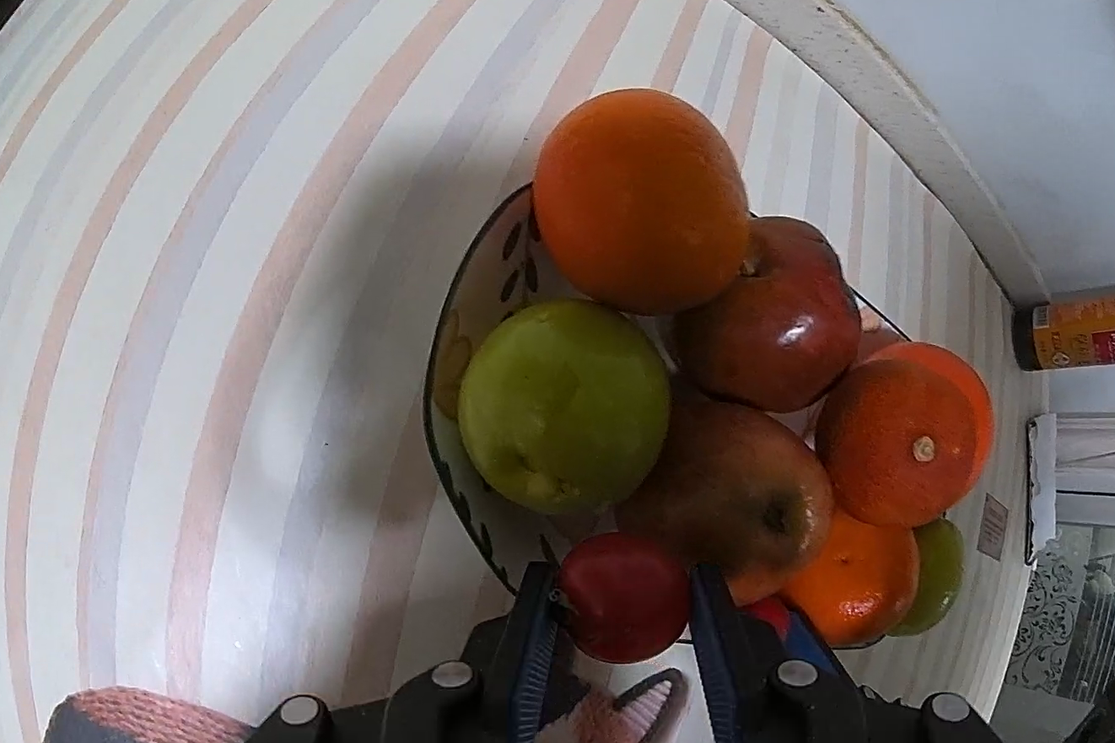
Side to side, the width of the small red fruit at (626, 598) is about 2.9 cm.
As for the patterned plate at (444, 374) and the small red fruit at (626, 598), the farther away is the patterned plate.
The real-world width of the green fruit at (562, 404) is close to 5.2 cm.
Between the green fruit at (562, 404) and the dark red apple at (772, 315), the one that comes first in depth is the green fruit.
